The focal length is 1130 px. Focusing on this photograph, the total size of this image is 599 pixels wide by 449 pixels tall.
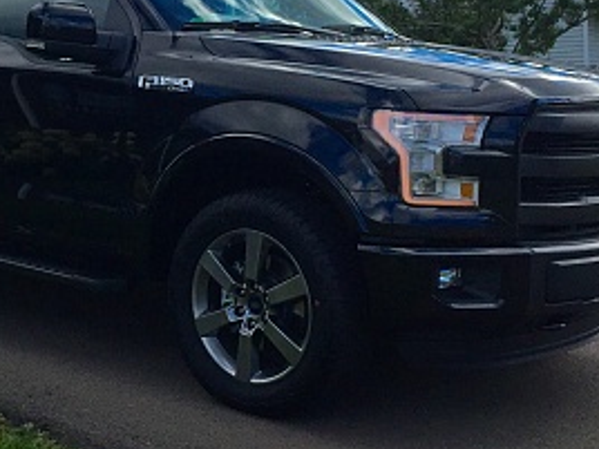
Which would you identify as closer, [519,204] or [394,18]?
[519,204]

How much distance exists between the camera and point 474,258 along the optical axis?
379cm

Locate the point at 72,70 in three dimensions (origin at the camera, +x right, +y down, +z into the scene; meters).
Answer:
(-0.92, -0.62, 4.50)

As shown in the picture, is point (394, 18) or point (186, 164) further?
point (394, 18)

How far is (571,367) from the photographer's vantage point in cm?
512

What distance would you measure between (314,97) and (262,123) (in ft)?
0.68

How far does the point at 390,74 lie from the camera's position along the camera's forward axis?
3973 millimetres

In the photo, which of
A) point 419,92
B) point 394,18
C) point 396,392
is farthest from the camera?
point 394,18

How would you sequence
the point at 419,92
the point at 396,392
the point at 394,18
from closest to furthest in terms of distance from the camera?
the point at 419,92, the point at 396,392, the point at 394,18

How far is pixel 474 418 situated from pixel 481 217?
89 centimetres

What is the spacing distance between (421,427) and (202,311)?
0.88 metres

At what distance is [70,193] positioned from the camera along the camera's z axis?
4523 millimetres

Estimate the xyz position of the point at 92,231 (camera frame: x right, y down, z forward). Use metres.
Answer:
(-0.83, 0.03, 4.49)

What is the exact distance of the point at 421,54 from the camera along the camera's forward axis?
4332 mm

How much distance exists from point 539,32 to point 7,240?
1089cm

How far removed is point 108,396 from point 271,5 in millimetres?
1859

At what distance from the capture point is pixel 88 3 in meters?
4.70

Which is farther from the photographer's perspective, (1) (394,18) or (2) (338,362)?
(1) (394,18)

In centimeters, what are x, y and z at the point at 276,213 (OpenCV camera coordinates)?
(-8, -4, 397)

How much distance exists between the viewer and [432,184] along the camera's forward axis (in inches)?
150

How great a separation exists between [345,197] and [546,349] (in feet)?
3.05

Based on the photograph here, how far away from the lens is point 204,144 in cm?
413

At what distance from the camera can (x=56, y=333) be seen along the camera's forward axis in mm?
5182
